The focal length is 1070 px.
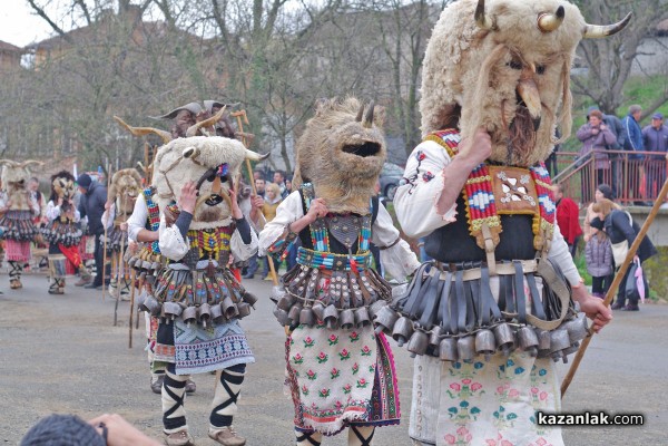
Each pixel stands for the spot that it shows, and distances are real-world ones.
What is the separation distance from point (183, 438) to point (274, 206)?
37.6 ft

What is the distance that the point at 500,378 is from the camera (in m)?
4.50

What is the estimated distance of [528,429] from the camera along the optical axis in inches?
173

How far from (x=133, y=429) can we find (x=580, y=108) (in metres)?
29.0

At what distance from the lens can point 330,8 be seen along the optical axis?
2159cm

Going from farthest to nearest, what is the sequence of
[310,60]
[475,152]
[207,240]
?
1. [310,60]
2. [207,240]
3. [475,152]

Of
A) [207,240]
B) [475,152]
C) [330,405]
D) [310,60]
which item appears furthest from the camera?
[310,60]

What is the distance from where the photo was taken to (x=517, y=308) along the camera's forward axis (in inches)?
176

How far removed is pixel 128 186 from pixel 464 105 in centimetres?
1157

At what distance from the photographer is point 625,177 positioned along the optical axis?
746 inches

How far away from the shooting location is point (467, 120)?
4531 millimetres

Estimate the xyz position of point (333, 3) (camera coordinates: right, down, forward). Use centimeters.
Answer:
(-1, -447, 2175)

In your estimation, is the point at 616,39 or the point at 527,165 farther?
the point at 616,39

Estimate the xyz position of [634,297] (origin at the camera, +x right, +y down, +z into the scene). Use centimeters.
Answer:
(413, 102, 1465)

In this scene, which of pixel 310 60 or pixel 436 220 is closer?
pixel 436 220

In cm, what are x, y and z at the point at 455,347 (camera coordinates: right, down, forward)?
(50, 51, 439)

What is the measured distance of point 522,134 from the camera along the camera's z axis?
15.2ft

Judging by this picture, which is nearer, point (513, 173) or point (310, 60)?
point (513, 173)

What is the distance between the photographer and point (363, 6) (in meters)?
21.8

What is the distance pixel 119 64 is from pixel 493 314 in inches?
798

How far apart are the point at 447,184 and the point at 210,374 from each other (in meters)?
5.60

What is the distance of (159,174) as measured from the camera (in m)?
7.25

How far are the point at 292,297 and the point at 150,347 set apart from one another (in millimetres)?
2364
